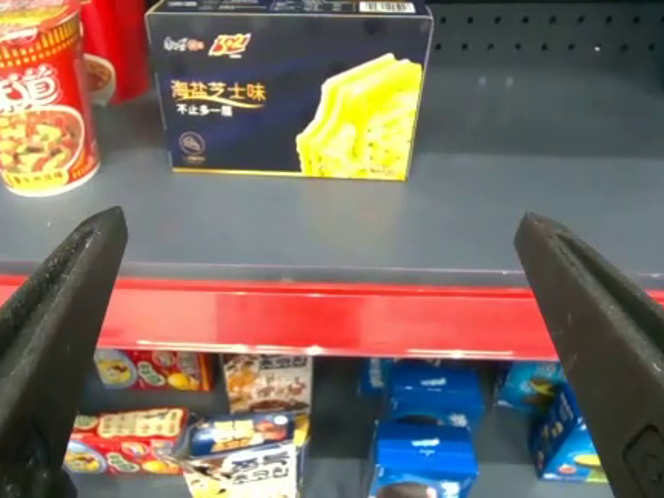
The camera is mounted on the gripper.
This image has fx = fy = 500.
So how far away from us is the spot at pixel <129, 323> in this picture, in centimetres? Use a full sentence.
In camera coordinates, the spot at pixel <129, 323> has a depth of 26.7 centimeters.

How far back from the lens is the spot at pixel <300, 82>, in centimetres? Use a full sentence.
Seen from the camera, the spot at pixel <300, 82> lies at a depth of 29.1 centimeters.

Which would the camera see as farther away: the spot at pixel <443, 79> or the spot at pixel <59, 11>? Use a full sentence.
Seen from the camera, of the spot at pixel <443, 79> and the spot at pixel <59, 11> the further one is the spot at pixel <443, 79>.

For the spot at pixel <215, 175> and the spot at pixel <40, 137>, which is farther from the camera? Use a full sentence.
Depth comparison of the spot at pixel <215, 175> and the spot at pixel <40, 137>: the farther is the spot at pixel <215, 175>.

Find the distance between the spot at pixel <317, 337> and the camera. Measure in centimetres. Use a full sentence.
The distance between the lens and the spot at pixel <317, 337> is 27.6 centimeters.

How far is the spot at pixel <215, 175> from the spot at pixel <40, 137>, in centimetres? Use a full sentence.
A straight line from the spot at pixel <215, 175> to the spot at pixel <40, 137> would be 10.7 centimeters long.

What's the spatial distance between the spot at pixel <443, 79> and the spot at pixel <129, 323>, in centimetres? Use a full sentence.
The vector from the spot at pixel <443, 79> to the spot at pixel <129, 323> has a length of 35.4 centimeters.

